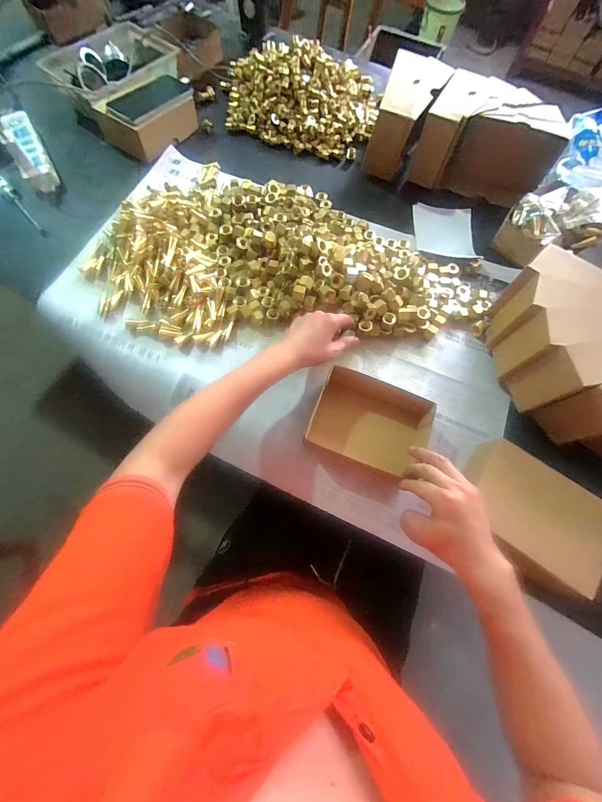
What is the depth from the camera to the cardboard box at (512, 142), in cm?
56.9
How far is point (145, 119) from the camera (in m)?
0.594
